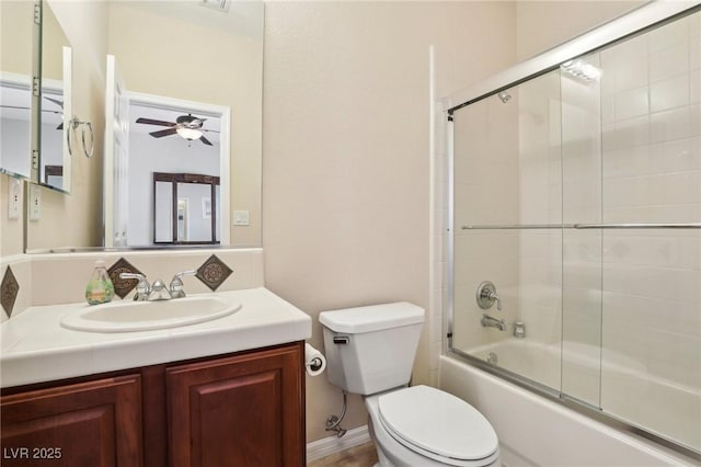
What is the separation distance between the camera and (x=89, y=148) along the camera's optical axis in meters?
1.19

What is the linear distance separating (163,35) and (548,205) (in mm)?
2015

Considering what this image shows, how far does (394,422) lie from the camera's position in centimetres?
120

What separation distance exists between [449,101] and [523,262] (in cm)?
102

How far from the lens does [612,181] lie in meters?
1.69

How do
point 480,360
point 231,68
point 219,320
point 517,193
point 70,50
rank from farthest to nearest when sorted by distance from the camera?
point 517,193
point 480,360
point 231,68
point 70,50
point 219,320

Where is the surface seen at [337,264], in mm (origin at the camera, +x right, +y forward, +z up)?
(-60, 1620, -148)

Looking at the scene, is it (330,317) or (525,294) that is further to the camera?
(525,294)

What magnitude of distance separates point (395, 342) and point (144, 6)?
5.36ft

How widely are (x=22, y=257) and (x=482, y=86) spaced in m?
2.00

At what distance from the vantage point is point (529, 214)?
2000mm

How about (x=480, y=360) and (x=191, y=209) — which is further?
(x=480, y=360)

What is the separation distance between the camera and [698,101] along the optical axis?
144cm

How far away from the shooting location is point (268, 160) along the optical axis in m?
1.47

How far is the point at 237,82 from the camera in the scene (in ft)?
4.60

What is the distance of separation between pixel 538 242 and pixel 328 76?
146 centimetres

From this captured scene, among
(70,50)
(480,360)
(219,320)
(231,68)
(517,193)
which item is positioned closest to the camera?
(219,320)

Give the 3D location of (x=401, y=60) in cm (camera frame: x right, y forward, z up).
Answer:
(27, 180, 91)

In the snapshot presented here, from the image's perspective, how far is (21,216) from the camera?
984mm

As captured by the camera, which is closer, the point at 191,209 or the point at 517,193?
the point at 191,209

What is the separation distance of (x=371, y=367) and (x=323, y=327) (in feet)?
0.90

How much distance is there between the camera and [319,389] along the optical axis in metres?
1.57

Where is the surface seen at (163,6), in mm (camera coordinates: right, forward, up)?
(-709, 1299, 862)
